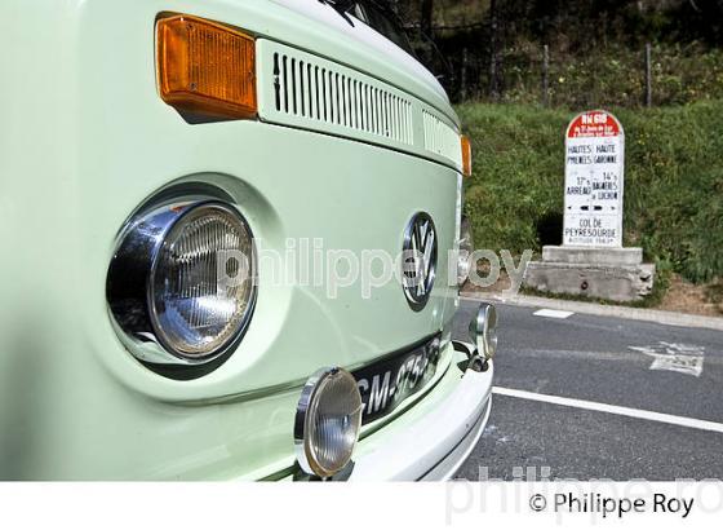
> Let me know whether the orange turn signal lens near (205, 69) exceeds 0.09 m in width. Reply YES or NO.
YES
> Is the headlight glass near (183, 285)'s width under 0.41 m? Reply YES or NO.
YES
